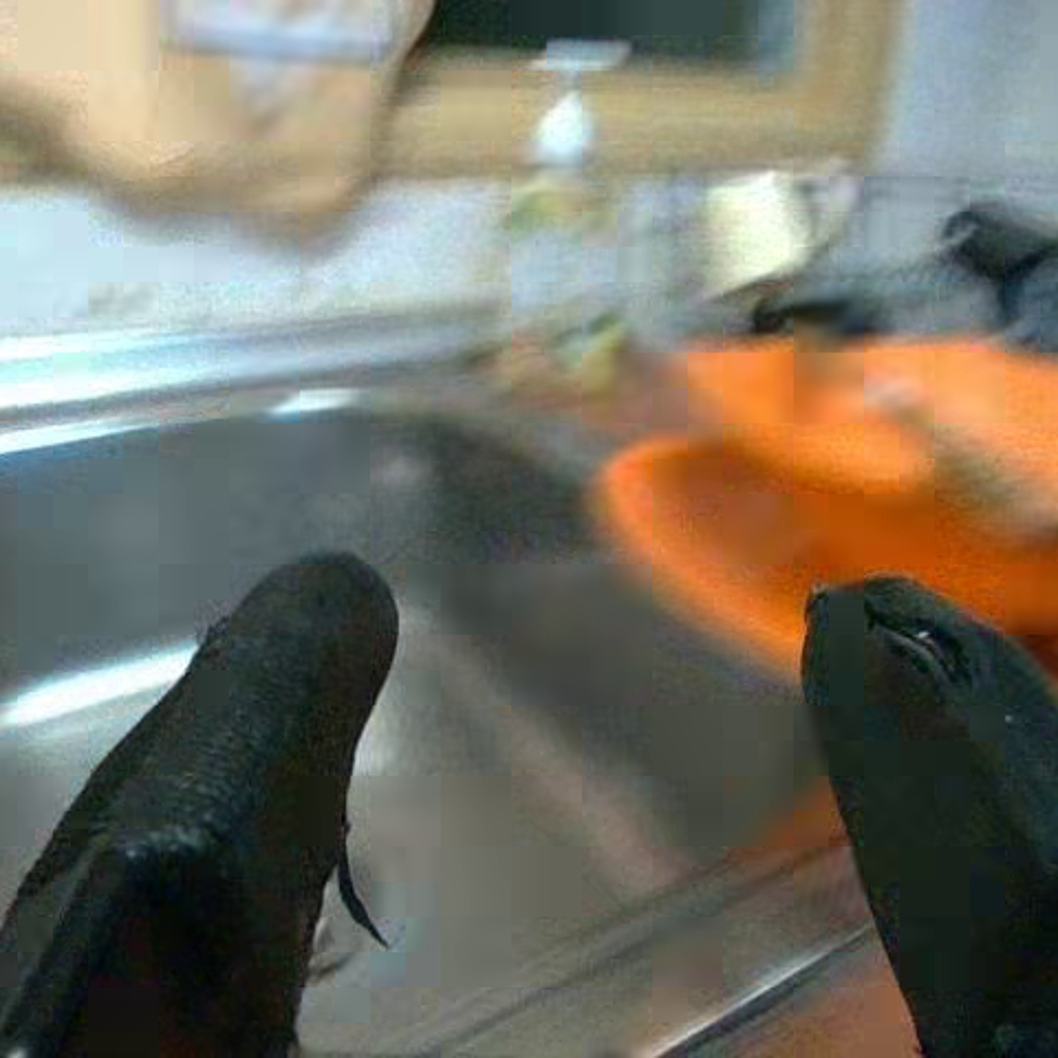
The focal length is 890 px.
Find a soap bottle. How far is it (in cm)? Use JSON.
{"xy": [563, 309], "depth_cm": 51.5}
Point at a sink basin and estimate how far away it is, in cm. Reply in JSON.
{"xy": [567, 754], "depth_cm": 45.1}
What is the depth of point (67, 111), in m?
0.466
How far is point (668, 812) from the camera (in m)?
0.404
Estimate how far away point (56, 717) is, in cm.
46.6
